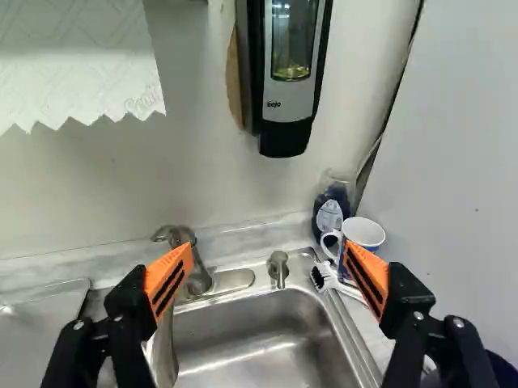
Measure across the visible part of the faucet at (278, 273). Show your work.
Actual size ≈ 9.0 cm
Edge pixels: (278, 250), (278, 288)
Apparent size = 288 − 250 = 38 px
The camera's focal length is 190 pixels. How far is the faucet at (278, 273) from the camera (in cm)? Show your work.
Depth = focal length × actual size ÷ apparent size = 190 × 9.0 ÷ 38 = 45.0 cm
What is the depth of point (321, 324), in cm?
43.8
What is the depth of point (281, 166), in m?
0.45
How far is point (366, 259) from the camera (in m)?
0.14
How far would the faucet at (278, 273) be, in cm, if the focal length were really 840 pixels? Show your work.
Depth = focal length × actual size ÷ apparent size = 840 × 9.0 ÷ 38 = 198.9 cm
